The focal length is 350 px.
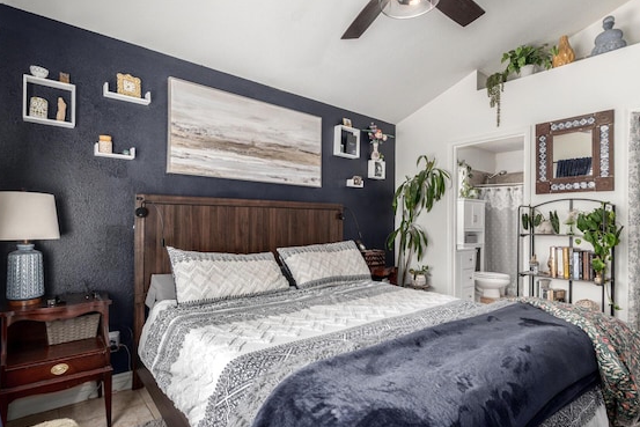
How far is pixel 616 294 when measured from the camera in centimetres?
305

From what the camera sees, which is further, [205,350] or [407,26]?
[407,26]

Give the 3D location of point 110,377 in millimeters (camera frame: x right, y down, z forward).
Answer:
(-1233, 966, 1977)

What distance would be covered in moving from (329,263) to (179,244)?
121 cm

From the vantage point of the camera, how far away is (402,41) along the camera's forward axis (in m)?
3.17

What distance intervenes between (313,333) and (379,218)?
9.40 feet

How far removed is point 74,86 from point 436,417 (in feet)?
8.95

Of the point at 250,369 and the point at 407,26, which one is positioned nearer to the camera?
the point at 250,369

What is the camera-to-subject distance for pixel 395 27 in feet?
9.84

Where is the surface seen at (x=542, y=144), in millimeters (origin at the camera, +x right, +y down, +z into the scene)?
(2111, -659, 3470)

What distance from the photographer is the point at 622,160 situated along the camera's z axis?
121 inches

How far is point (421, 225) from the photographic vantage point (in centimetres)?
435

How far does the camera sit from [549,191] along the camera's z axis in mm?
3442

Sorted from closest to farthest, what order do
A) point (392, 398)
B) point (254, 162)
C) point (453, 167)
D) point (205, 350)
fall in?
point (392, 398) → point (205, 350) → point (254, 162) → point (453, 167)

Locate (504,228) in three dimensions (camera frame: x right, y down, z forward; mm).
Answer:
(2848, 240, 5594)

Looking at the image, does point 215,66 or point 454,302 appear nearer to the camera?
point 454,302

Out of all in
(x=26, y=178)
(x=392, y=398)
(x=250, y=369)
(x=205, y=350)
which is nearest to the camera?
(x=392, y=398)

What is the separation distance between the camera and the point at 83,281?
89.9 inches

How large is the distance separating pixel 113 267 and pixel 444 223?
3376 millimetres

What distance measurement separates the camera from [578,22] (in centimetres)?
342

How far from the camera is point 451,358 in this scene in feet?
4.31

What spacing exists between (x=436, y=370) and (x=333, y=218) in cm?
262

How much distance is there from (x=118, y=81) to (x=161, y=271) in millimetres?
1399
